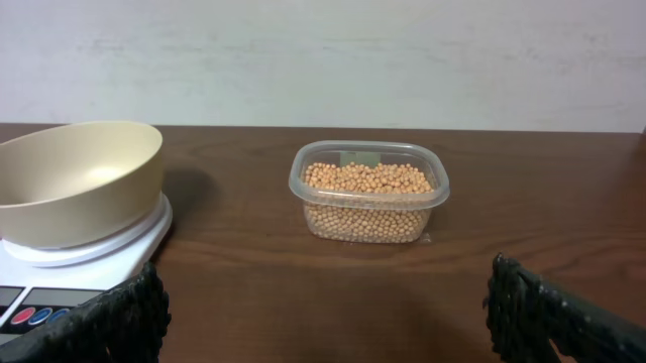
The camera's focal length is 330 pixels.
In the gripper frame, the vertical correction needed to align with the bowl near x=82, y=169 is 0.073m down.
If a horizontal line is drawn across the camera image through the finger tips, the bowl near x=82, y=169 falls above it.
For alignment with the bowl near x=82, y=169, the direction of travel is left.
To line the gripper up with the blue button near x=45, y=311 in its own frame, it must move 0.128m down.
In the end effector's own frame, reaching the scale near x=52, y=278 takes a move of 0.233m to the left, 0.124m down and 0.147m forward.
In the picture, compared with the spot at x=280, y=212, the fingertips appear lower.
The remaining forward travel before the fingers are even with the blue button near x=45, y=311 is 0.115m.
